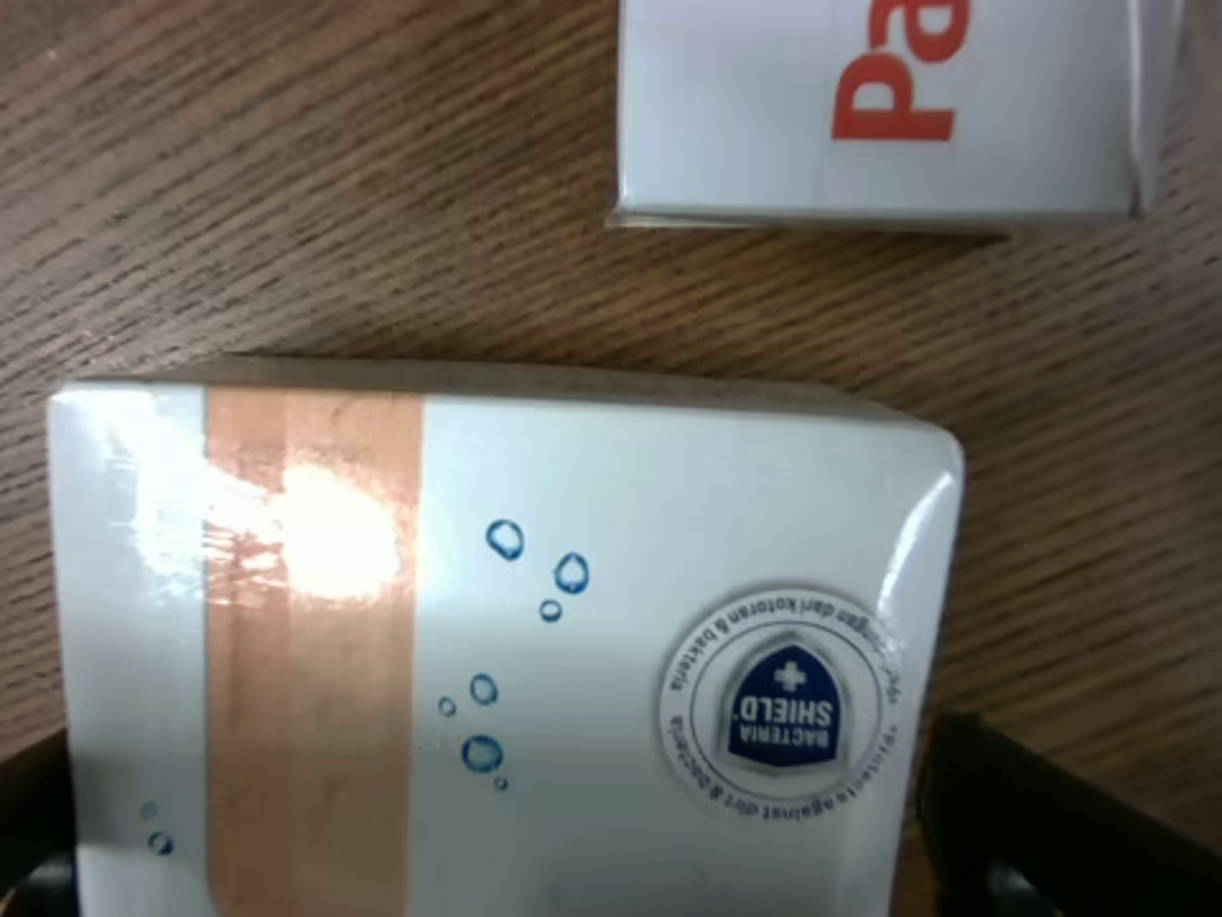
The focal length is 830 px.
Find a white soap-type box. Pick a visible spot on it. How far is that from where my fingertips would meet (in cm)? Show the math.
Where the fingertips would meet: pixel (528, 753), depth ≈ 9.5 cm
White soap-type box: pixel (512, 640), depth ≈ 7.2 cm
Ahead = object depth − fingertip depth = 7.2 − 9.5 = -2.3 cm
Right of the fingertips ≈ -0.1 cm
Down from the fingertips ≈ -1.8 cm
Distance = √(ahead² + right² + down²) = √((-2.3)² + (-0.1)² + (-1.8)²) = 2.9 cm
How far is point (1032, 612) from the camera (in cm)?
10.8
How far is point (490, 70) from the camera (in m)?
0.099
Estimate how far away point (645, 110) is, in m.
0.076
